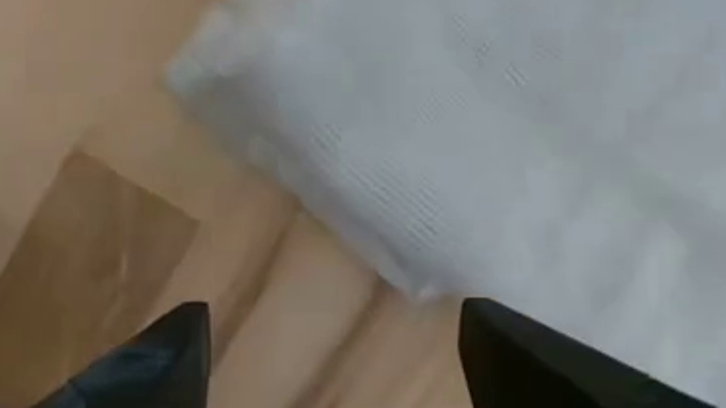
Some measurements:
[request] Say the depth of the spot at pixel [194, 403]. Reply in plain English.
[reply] In this image, the depth of the spot at pixel [194, 403] is roughly 9.0 cm.
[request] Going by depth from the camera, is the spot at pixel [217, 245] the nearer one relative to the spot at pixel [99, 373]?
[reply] No.
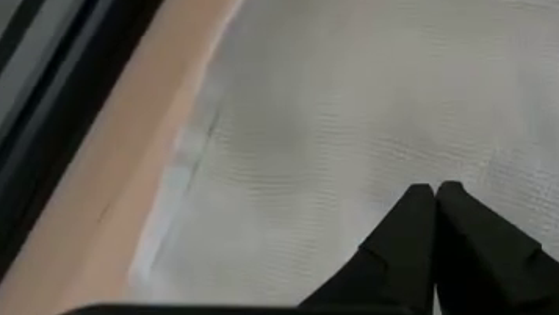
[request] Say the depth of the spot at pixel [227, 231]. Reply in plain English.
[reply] In this image, the depth of the spot at pixel [227, 231] is roughly 17.7 cm.
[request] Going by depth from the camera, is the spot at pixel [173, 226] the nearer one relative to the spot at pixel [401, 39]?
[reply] No.
